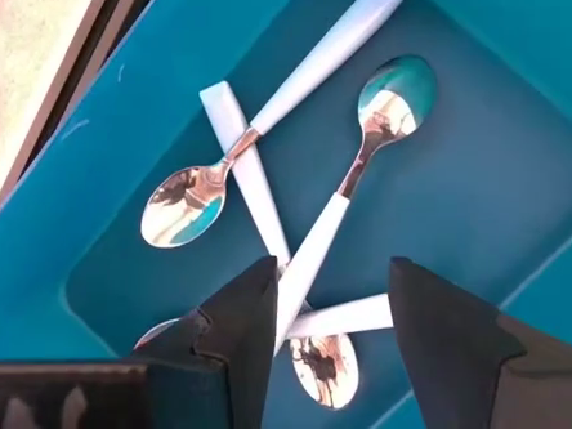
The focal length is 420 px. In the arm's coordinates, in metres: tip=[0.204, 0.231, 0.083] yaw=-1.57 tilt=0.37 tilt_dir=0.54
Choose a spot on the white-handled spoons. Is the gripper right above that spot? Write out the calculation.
White-handled spoons: pixel (324, 228)
Spot straight below the gripper: (355, 234)
Gap right in the image ≈ -0.014 m
Gap up in the image ≈ 0.004 m
Image right, in the arm's axes = (cos(yaw), sin(yaw)) = (cos(-1.57), sin(-1.57)) = (0.001, -1.000)
Image up, in the arm's axes = (-sin(yaw), cos(yaw)) = (1.000, 0.001)
Move = gap right × image right + gap up × image up = -0.014 × (0.001, -1.000) + 0.004 × (1.000, 0.001) = (0.004, 0.014) m
New position = tip + move = (0.204, 0.231) + (0.004, 0.014) = (0.208, 0.245) m
Distance to move = √(0.004² + 0.014²) = 0.015 m
Lined up (within 0.02 m)? 0.015 < 0.02, so yes
